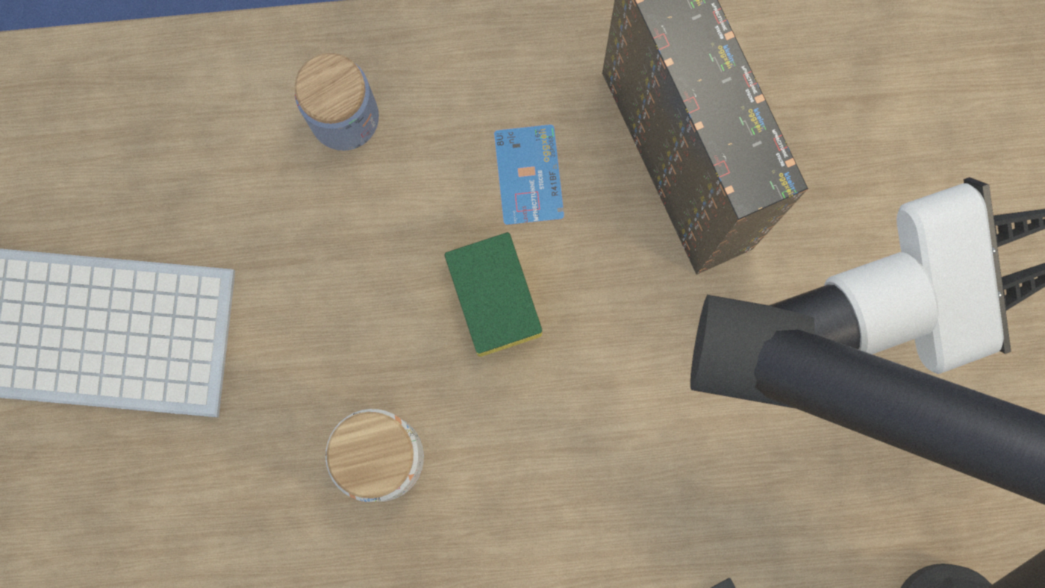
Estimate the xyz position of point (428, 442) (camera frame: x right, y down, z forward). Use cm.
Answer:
(-8.3, 13.0, 139.0)

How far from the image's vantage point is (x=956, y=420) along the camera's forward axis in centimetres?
96.8

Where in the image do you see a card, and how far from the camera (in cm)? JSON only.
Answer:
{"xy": [528, 174], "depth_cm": 141.9}

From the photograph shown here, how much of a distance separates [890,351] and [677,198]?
0.243 metres

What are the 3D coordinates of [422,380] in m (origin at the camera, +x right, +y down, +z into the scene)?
(-0.088, 0.076, 1.397)

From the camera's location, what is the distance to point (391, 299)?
140.6 centimetres

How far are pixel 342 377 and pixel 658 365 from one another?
0.278 metres

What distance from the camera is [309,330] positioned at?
1403 mm

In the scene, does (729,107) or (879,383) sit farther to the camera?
(729,107)

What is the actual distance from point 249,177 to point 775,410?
0.509 m

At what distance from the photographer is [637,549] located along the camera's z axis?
1378 millimetres

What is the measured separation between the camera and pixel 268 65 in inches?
56.42

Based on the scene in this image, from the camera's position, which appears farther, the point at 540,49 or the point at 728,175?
the point at 540,49

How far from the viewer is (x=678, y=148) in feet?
4.031

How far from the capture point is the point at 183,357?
1.384 meters

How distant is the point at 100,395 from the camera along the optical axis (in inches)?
54.45

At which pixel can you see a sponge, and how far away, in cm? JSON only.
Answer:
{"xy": [493, 294], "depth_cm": 136.7}

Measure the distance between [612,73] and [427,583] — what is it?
0.469 m

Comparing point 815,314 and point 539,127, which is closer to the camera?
point 815,314
